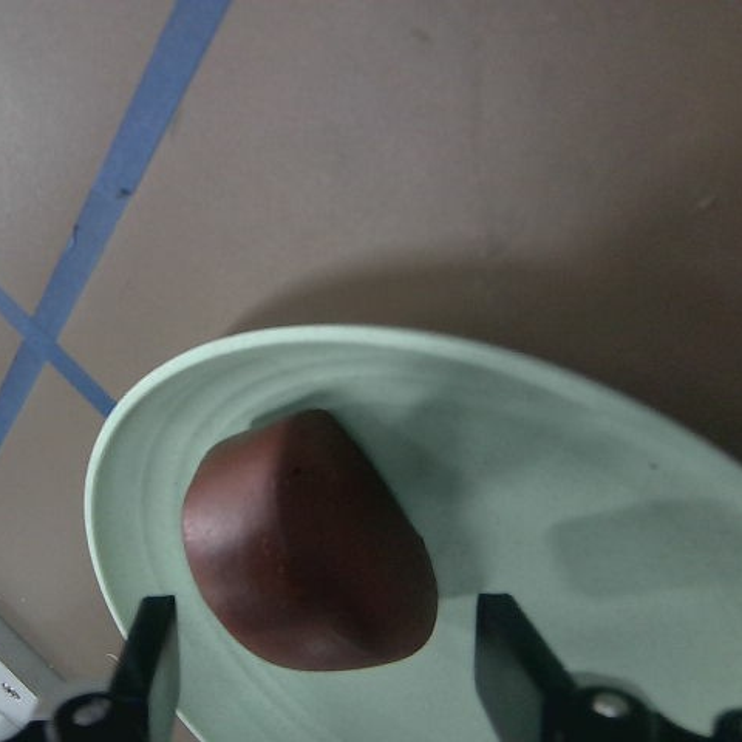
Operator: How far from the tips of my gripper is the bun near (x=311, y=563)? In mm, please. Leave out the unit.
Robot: 24
